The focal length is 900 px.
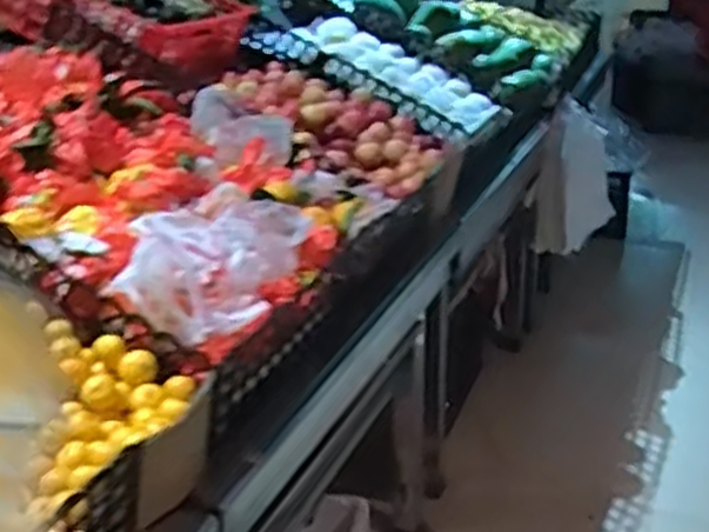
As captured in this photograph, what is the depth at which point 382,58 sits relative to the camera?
2.043m

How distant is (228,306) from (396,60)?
42.43 inches

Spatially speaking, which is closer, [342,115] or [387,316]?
[387,316]

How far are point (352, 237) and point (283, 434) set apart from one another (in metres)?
0.331

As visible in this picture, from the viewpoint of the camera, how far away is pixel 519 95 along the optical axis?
207.9cm

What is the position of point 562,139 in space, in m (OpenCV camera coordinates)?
(0.545, -0.331, 2.340)

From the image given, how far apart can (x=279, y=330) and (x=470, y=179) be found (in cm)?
71.9

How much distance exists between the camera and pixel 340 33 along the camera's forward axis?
2091 millimetres

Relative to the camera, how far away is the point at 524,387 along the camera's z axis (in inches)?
102.49

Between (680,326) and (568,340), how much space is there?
352mm

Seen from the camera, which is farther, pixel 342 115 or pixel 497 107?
pixel 497 107

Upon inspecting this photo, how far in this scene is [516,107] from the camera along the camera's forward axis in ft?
6.766

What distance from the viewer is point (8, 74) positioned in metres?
1.407

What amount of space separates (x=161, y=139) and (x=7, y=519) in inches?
28.81

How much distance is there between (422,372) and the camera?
76.27 inches

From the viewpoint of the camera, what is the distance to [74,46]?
5.151 feet

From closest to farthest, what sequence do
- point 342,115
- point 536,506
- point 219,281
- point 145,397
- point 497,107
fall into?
point 145,397 < point 219,281 < point 342,115 < point 497,107 < point 536,506

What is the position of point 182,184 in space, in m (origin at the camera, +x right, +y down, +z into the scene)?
(-0.257, -0.123, 1.369)

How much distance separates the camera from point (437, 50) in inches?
83.56

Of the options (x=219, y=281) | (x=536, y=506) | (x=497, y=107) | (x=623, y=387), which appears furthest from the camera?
(x=623, y=387)

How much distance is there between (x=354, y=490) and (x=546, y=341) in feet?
3.400

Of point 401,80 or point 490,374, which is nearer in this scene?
point 401,80

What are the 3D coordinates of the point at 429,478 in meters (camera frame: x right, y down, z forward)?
(0.177, 0.498, 2.112)
